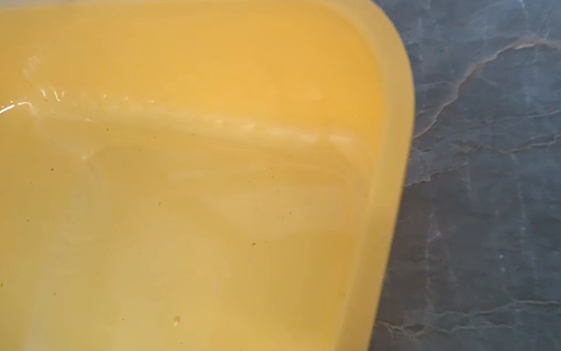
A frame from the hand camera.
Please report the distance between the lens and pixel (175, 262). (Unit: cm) roughly 20.1 cm
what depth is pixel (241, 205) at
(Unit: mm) roughly 194 mm
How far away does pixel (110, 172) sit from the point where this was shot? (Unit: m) roughly 0.246 m
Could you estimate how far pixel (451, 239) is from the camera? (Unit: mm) roughly 147 mm
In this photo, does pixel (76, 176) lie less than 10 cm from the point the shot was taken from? nope
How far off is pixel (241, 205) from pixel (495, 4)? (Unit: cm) roughly 14.9 cm
